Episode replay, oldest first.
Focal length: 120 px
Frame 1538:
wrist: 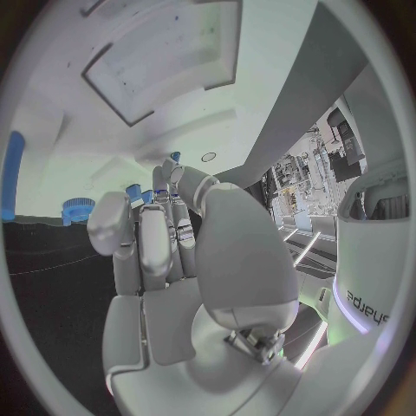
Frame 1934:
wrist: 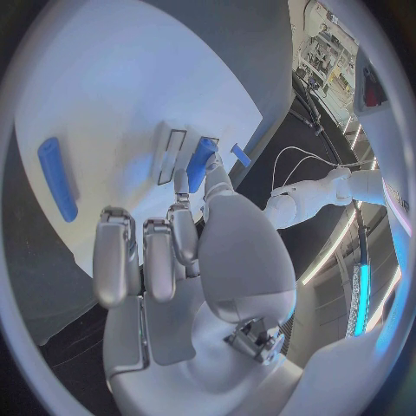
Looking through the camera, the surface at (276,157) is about 59.8 cm away.
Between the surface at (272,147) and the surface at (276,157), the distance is 5.4 cm.
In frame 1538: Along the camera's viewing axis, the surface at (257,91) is 7.9 cm out.
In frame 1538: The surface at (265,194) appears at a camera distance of 66.0 cm.
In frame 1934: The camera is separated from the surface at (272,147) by 58.9 cm.
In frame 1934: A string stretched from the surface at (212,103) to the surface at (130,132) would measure 9.3 cm.
